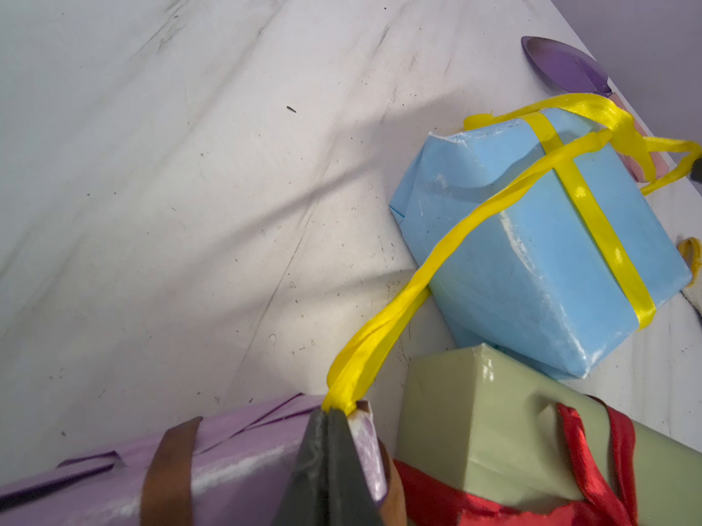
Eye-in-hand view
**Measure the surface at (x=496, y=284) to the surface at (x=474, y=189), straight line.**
5.0 centimetres.

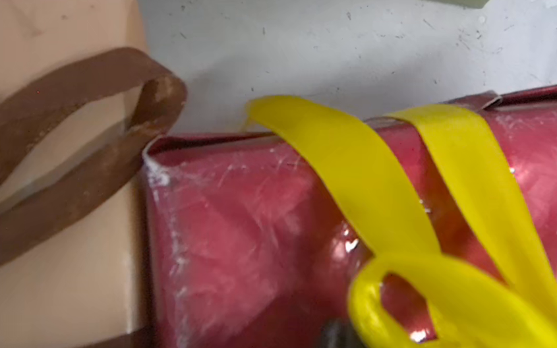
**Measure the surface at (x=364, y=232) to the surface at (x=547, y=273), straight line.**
4.0 centimetres.

